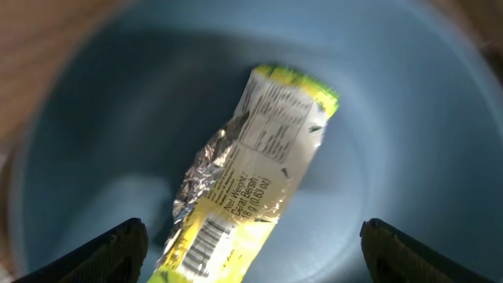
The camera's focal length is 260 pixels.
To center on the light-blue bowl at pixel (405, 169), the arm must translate right.
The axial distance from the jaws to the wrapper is 2.8cm.
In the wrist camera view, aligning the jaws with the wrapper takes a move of 0.3cm left and 0.8cm up.
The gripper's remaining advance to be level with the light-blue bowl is 4.5cm.
